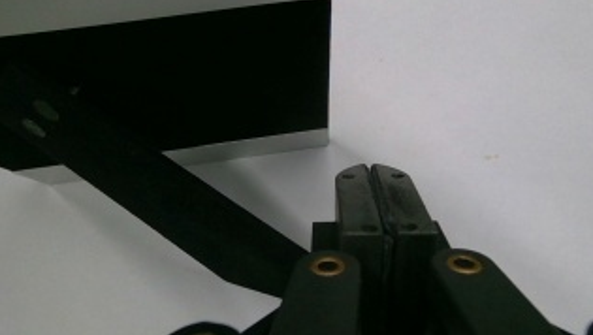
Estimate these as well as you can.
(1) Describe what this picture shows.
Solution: A dark robot gripper with closed jaws is over a white surface, near a black panel with pale edges and a long dark strut attached to it.
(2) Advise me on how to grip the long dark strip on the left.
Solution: Pinch it gently across its narrow width.
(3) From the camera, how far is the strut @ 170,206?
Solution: The depth of the strut @ 170,206 is 6.3 inches.
